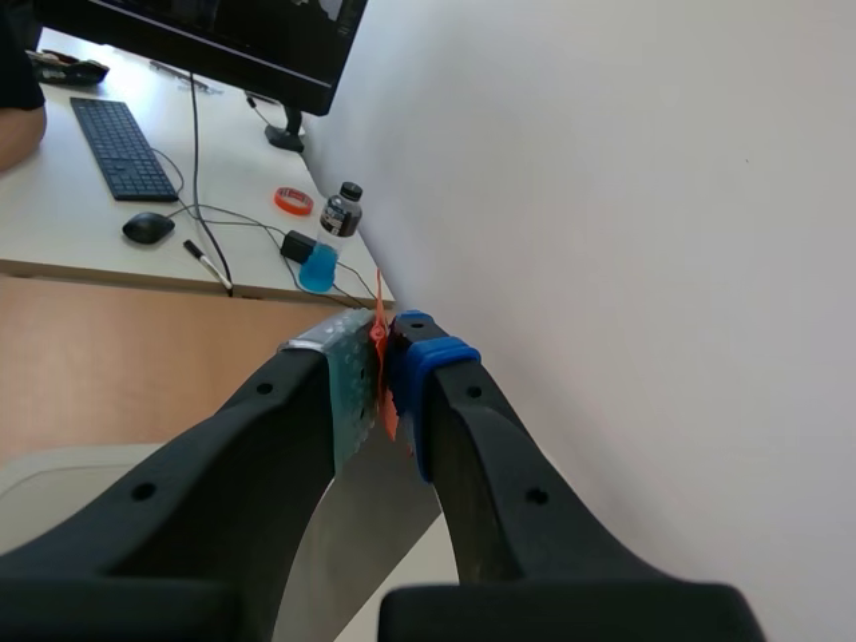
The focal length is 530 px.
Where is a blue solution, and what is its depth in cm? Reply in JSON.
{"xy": [318, 270], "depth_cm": 100.4}
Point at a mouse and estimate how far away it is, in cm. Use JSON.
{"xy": [147, 228], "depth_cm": 89.6}
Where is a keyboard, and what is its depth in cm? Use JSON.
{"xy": [135, 177], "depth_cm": 100.5}
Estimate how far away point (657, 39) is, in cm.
67.2
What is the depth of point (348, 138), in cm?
136.2
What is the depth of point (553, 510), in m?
0.06
